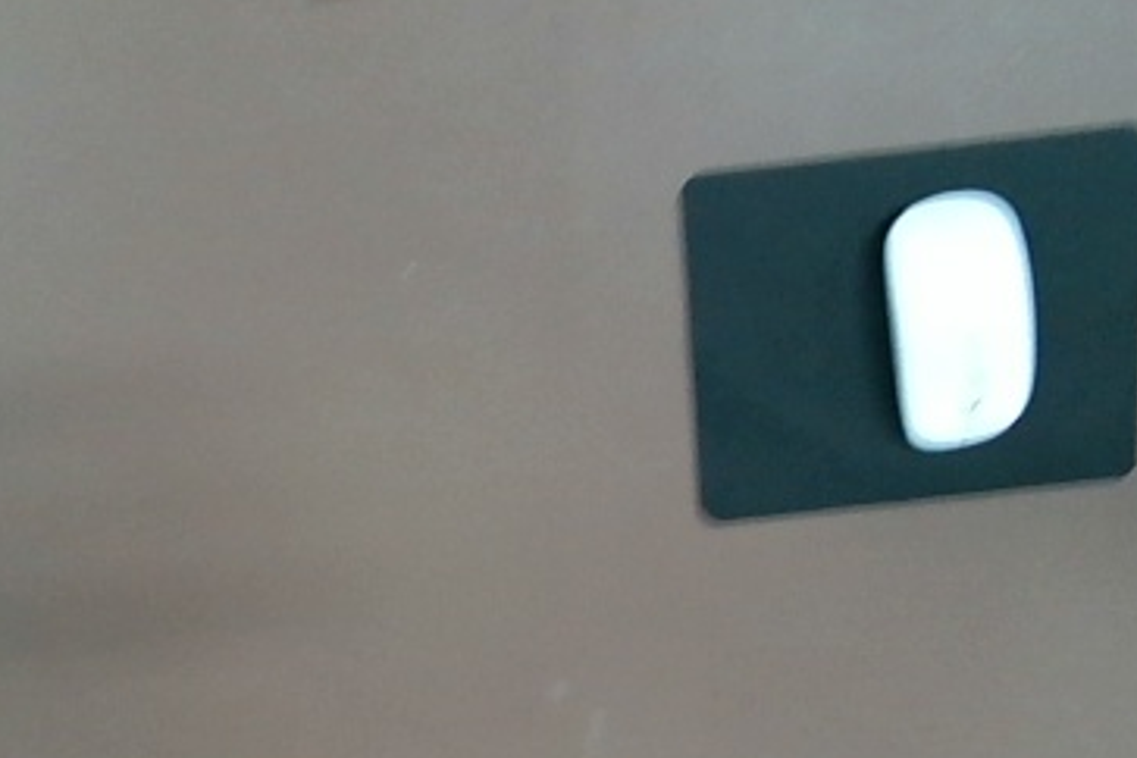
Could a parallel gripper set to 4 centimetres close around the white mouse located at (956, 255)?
no
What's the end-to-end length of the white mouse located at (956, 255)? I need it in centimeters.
11.4 centimetres
